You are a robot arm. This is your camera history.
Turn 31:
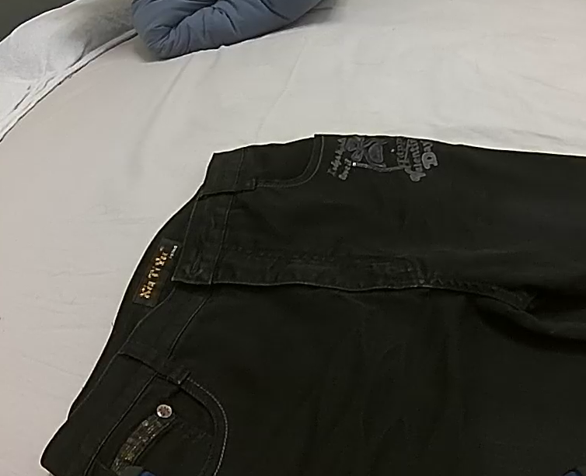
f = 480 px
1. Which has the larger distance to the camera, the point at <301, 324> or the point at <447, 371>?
The point at <301, 324> is farther.
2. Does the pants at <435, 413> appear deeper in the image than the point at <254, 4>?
no
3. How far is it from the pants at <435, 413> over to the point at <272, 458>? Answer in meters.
I get 0.131 m.
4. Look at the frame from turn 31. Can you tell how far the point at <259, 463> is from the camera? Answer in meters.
It's about 0.332 m away.
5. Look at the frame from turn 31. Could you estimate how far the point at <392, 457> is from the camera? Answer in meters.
0.320 m, roughly.
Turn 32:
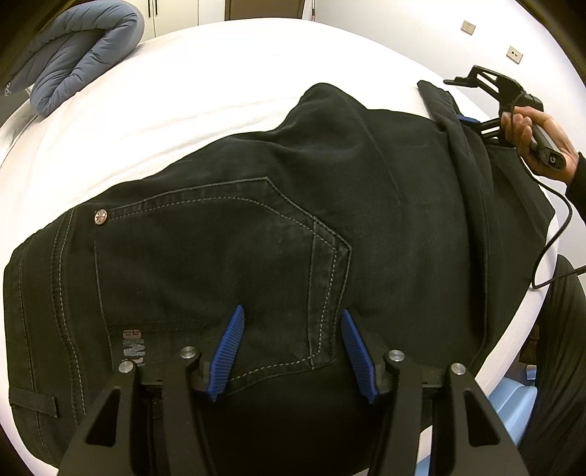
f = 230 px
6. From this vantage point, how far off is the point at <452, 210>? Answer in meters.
Looks like 0.163 m.
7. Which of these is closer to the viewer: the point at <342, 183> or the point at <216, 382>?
The point at <216, 382>, it seems.
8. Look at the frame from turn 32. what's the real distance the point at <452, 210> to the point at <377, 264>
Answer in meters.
That's roughly 0.103 m.
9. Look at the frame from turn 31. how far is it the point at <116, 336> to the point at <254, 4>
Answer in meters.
roughly 0.915 m
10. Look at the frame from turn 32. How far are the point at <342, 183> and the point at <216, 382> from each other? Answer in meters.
Roughly 0.134 m.
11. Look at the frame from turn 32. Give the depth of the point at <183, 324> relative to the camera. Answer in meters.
About 0.117 m from the camera.
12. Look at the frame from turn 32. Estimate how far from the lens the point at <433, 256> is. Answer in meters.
Depth: 0.148 m.
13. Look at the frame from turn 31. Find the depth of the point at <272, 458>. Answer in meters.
Close to 0.335 m.
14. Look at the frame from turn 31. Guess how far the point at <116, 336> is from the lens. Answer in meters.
Depth: 0.463 m.
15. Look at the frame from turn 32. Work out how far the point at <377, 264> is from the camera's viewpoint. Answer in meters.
It's about 0.137 m away.
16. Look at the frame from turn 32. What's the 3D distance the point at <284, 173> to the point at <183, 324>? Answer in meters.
0.115 m or so.
